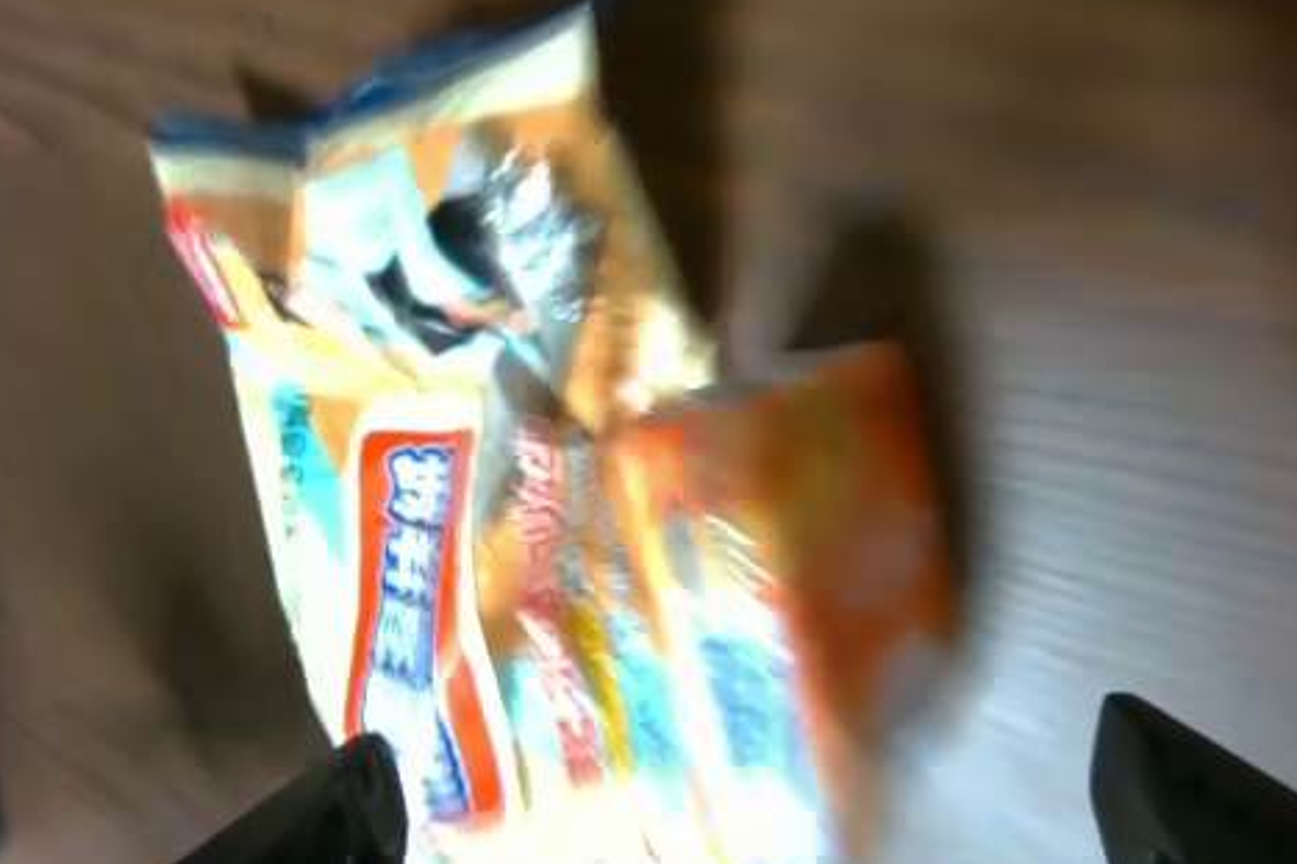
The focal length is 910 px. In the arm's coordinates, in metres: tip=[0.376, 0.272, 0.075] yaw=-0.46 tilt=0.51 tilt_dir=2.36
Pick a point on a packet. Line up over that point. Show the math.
Packet: pixel (773, 482)
Going straight down, the gripper lands at: (840, 653)
Gap right in the image ≈ -0.009 m
Gap up in the image ≈ 0.025 m
Image right, in the arm's axes = (cos(yaw), sin(yaw)) = (cos(-0.46), sin(-0.46)) = (0.896, -0.444)
Image up, in the arm's axes = (-sin(yaw), cos(yaw)) = (0.444, 0.896)
Move = gap right × image right + gap up × image up = -0.009 × (0.896, -0.444) + 0.025 × (0.444, 0.896) = (0.003, 0.026) m
New position = tip + move = (0.376, 0.272) + (0.003, 0.026) = (0.379, 0.298) m
Distance to move = √(0.003² + 0.026²) = 0.026 m
Lined up before the move (within 0.02 m)? 0.026 ≥ 0.02, so no
